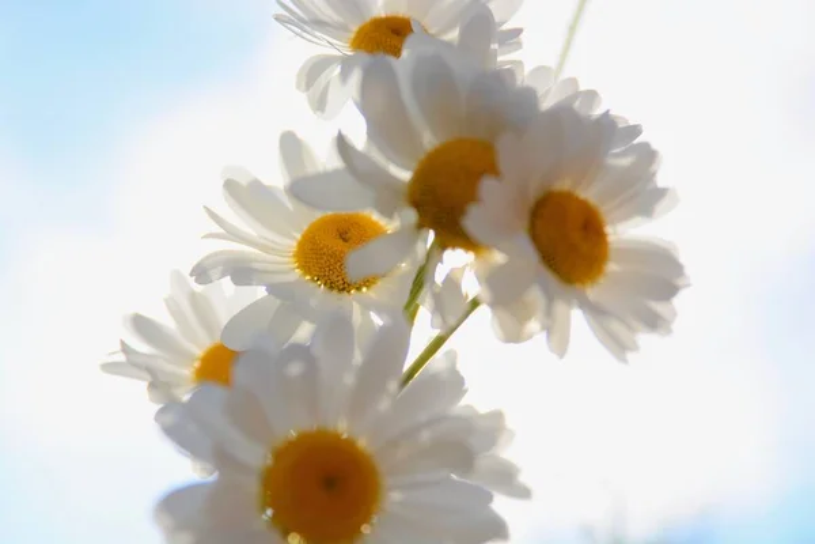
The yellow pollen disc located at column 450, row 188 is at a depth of 0.200 meters.
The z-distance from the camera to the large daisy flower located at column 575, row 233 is 0.201 meters.
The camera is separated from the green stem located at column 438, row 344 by 0.213 meters.
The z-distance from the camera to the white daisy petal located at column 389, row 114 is 0.204 meters.
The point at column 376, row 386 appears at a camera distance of 0.201 meters.
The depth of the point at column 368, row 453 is 0.203 meters.
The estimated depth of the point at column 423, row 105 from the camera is 0.203 meters.
